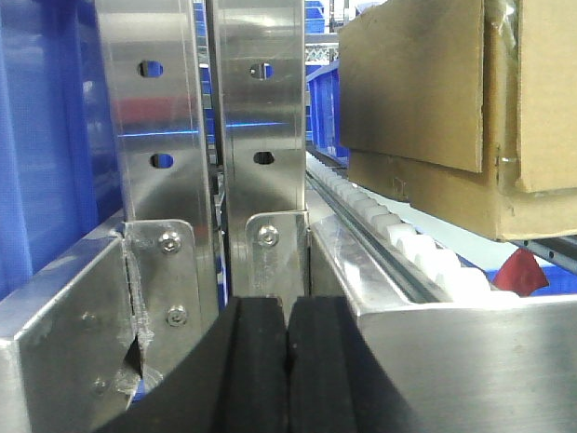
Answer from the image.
closer one (pixel <188, 420>, pixel <556, 149>) = pixel <188, 420>
pixel <433, 324> depth value = 5.4 inches
distance camera to pixel <243, 245> = 10.6 inches
pixel <296, 89> depth value = 9.5 inches
